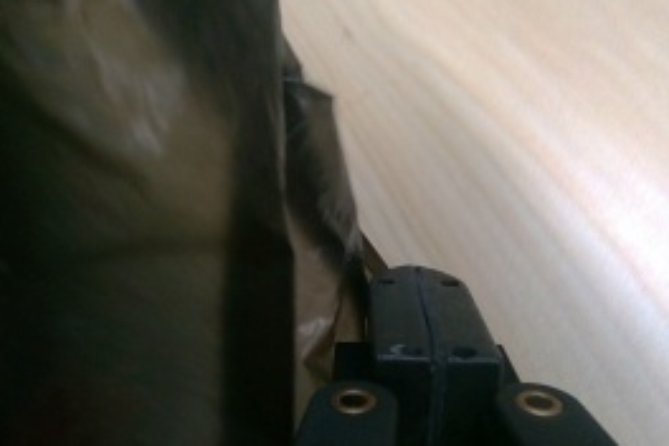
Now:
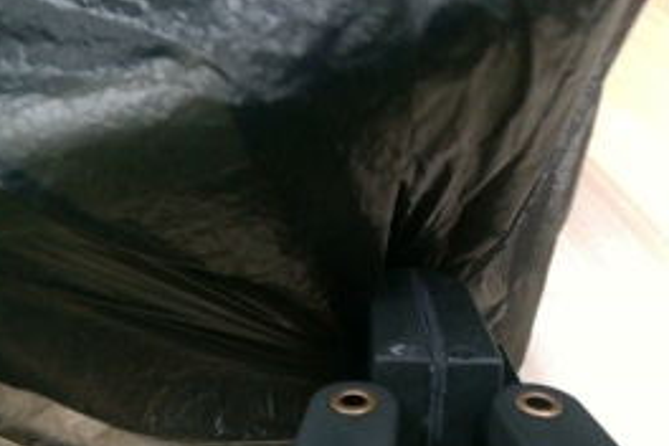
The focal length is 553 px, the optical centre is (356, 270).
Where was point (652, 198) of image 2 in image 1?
[640, 300]
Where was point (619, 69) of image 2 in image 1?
[608, 58]
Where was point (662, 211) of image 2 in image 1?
[655, 325]
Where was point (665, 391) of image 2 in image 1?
out of view
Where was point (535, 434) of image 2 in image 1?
on the gripper
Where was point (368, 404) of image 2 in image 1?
on the gripper
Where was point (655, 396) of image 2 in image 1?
out of view
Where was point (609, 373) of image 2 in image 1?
out of view
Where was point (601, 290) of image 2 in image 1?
out of view
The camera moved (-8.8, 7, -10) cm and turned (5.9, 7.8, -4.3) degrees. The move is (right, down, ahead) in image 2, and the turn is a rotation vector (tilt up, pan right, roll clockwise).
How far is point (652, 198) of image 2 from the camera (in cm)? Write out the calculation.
Match in image 1: (640, 300)
Lens distortion: small
Without the rotation = (640, 300) rotated by (-5.9, -7.8, 4.3) degrees = (548, 372)
Shift in y = 372 − 198 = 174 px
Pixels from centre = 372 − 270 = 102 px
Depth = (focal length × move down − pixels from centre × move ahead) / shift = (553 × 7 − 102 × (-10)) / 174 = (3871 − (-1020)) / 174 = 4891 / 174 = 28.1 cm
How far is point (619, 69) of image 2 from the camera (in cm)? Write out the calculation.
Match in image 1: (608, 58)
Lens distortion: small
Without the rotation = (608, 58) rotated by (-5.9, -7.8, 4.3) degrees = (527, 145)
Shift in x = 527 − 619 = -92 px
Pixels from centre = 527 − 356 = 171 px
Depth = (focal length × move right − pixels from centre × move ahead) / shift = (553 × (-8.8) − 171 × (-10)) / (-92) = (-4866.4 − (-1710)) / (-92) = -3156.4 / (-92) = 34.3 cm
